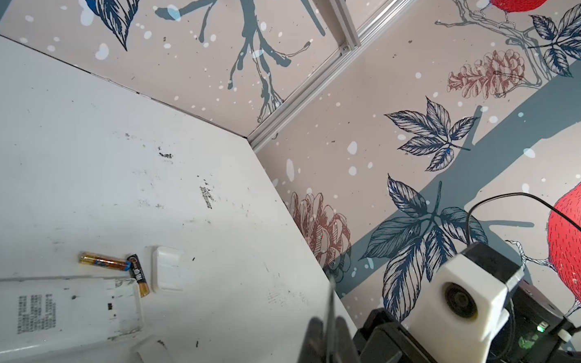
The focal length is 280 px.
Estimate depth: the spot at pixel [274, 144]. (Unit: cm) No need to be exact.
about 89 cm
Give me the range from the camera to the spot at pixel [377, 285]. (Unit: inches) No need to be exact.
about 27 in
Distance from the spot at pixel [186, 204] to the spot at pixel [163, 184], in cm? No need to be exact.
about 4 cm
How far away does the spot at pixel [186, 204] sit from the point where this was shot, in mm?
about 462 mm
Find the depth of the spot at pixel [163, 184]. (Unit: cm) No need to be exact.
about 45 cm
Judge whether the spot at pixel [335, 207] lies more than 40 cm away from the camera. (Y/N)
Y
